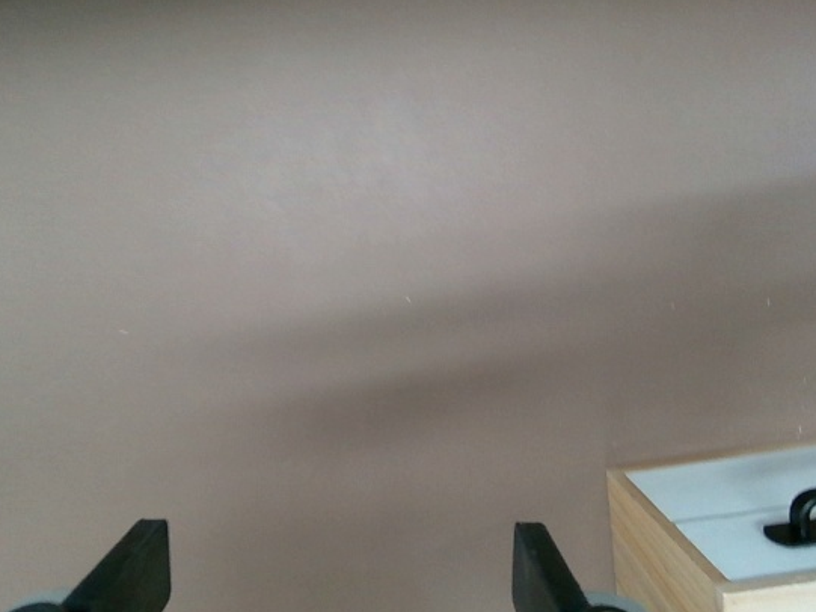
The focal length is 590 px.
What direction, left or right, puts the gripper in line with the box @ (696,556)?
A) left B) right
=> B)
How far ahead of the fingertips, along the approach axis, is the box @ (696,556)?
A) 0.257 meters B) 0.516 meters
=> A)
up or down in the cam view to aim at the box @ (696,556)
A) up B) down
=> B)
